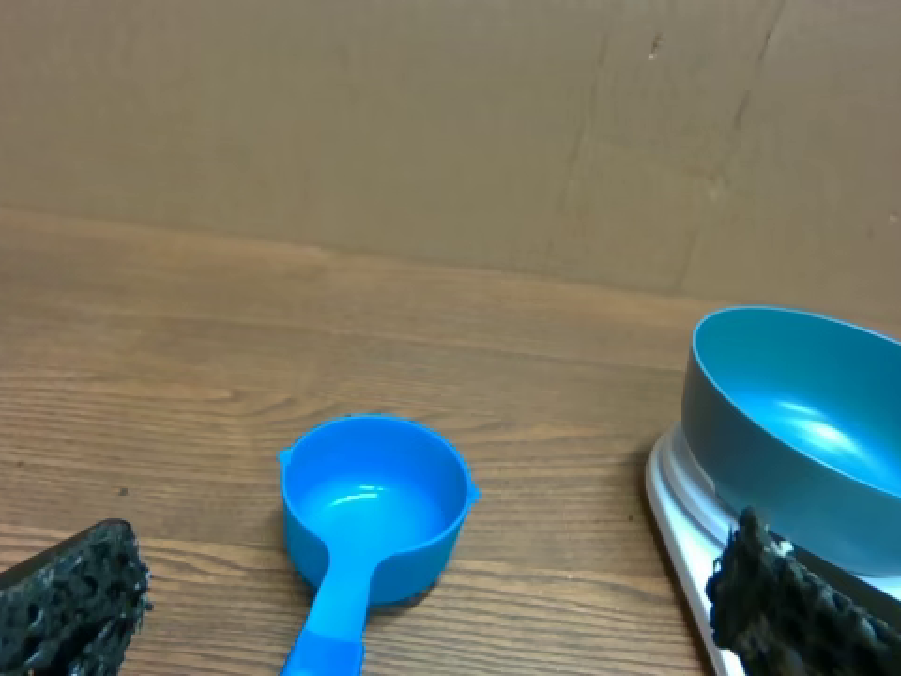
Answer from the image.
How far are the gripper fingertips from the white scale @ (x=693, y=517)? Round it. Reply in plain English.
I'd put it at 26 centimeters.
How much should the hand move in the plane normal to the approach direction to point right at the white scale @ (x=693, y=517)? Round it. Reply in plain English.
To line the gripper up with the white scale @ (x=693, y=517) in its own frame, it should move 13 centimeters to the right and 15 centimeters down.
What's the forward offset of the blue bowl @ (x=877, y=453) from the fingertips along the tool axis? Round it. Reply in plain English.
It's 22 centimeters.
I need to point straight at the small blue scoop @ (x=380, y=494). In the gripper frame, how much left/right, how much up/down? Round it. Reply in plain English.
Go 3 centimeters to the left and 14 centimeters down.
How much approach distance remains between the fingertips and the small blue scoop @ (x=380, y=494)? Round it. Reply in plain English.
About 18 centimeters.
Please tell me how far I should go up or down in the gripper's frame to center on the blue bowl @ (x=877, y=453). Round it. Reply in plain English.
The TCP, moving up or down in the end effector's frame to center on the blue bowl @ (x=877, y=453), needs to go 14 centimeters down.
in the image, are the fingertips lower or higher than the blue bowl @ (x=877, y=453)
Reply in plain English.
The fingertips are lower in the image.
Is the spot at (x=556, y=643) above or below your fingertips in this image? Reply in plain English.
The spot at (x=556, y=643) appears below the fingertips in the image.
